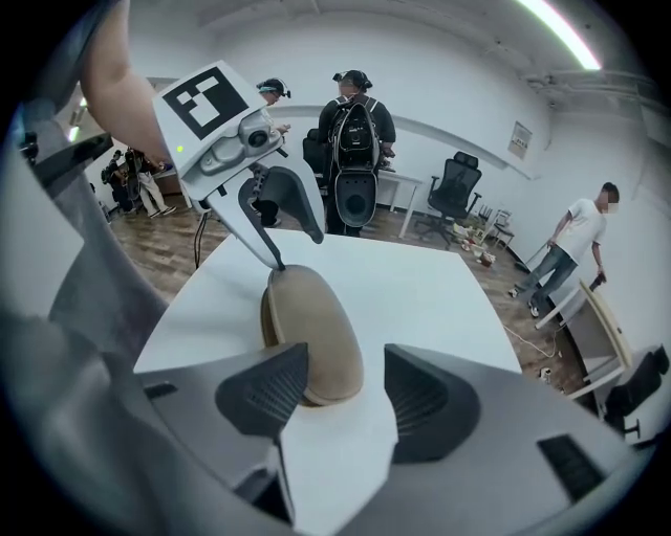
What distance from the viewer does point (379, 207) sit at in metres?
2.607

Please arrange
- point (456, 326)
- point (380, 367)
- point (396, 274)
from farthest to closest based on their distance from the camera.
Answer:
point (396, 274)
point (456, 326)
point (380, 367)

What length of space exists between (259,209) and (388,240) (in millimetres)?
1655

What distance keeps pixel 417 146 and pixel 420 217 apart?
1173 mm

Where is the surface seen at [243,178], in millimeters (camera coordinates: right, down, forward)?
(-93, -84, 126)

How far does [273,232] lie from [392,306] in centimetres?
32.9

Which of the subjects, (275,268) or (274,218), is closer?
(275,268)

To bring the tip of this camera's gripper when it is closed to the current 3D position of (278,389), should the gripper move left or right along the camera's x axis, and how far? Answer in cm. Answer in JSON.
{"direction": "left", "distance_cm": 2.7}

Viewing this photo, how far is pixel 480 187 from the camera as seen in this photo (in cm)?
198.3

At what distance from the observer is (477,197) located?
144.3 centimetres

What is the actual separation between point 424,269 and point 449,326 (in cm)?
14.0

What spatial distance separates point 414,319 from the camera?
0.247 meters

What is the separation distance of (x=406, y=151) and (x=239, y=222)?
8.744 feet

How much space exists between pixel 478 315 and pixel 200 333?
495 mm

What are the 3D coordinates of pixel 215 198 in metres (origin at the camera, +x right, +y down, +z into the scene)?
(-0.113, -0.061, 0.114)

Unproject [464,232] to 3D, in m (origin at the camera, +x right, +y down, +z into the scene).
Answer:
(1.971, -0.532, 2.133)

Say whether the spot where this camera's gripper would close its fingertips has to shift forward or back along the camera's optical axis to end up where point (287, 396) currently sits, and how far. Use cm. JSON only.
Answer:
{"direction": "back", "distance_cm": 3.3}

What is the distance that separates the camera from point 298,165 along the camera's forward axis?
155 millimetres

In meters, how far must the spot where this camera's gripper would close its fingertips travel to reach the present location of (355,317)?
0.143

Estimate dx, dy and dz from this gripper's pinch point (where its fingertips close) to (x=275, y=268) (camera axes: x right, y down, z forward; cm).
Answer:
(-6.0, -5.1, 4.7)

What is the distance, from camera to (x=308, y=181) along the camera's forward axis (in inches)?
6.46

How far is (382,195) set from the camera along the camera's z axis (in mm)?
2465

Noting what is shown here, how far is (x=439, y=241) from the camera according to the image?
2.048 meters

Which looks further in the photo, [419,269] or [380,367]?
[419,269]

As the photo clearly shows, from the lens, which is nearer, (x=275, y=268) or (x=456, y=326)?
(x=275, y=268)

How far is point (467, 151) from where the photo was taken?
1.707 meters

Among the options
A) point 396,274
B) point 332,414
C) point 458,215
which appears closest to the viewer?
point 332,414
